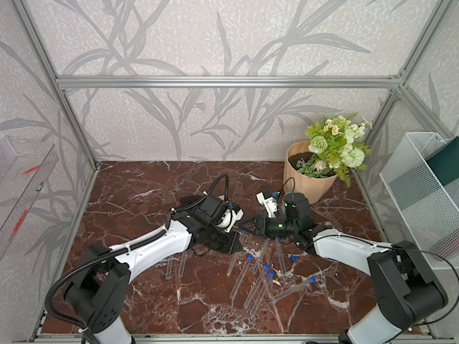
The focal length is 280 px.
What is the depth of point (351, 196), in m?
1.121
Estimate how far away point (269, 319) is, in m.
0.821
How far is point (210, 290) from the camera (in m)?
0.878
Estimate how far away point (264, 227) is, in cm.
78.5
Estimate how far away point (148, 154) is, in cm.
124.4
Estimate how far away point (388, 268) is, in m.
0.474
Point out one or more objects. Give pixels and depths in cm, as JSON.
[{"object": "green white artificial flowers", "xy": [332, 155], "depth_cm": 88.2}, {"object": "white wire mesh basket", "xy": [411, 184], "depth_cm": 99.2}]
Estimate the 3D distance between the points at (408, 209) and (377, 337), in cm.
41.7
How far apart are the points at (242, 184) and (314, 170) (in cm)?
30.5
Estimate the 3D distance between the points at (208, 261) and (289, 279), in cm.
27.0
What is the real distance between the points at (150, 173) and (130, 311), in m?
0.572
